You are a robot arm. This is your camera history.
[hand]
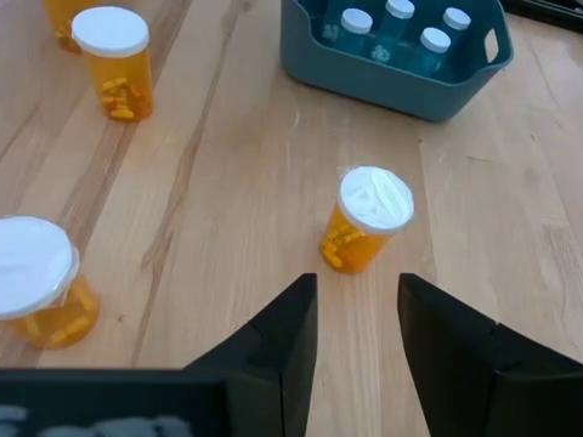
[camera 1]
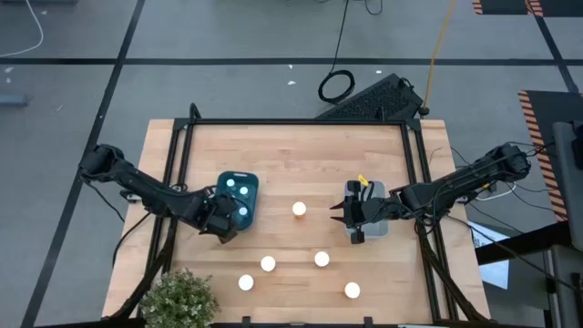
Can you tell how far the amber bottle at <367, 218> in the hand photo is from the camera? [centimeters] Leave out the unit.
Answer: 21.4
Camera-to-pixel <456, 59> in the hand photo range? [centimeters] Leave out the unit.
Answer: 40.1
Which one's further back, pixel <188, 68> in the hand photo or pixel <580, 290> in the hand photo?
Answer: pixel <188, 68> in the hand photo
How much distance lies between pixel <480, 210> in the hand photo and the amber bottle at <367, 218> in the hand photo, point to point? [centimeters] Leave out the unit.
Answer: 16.0
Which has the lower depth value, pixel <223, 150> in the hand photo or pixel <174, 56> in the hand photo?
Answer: pixel <223, 150> in the hand photo
